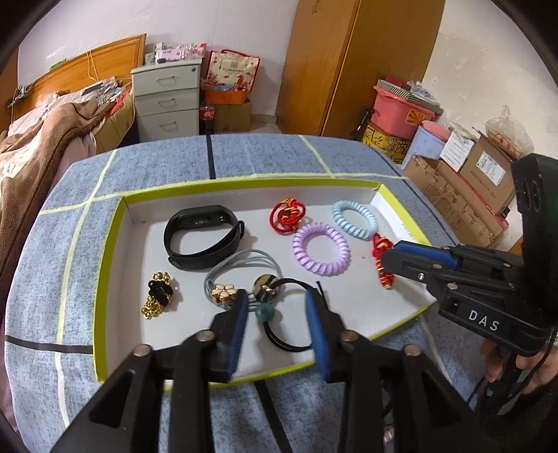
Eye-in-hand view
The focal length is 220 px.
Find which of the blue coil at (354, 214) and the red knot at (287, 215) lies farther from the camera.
blue coil

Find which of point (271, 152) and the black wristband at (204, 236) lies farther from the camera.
point (271, 152)

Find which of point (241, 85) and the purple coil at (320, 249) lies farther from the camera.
point (241, 85)

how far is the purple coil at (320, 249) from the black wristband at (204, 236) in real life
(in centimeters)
10.1

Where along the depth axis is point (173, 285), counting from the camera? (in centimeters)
14.3

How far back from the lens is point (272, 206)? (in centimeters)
20.5

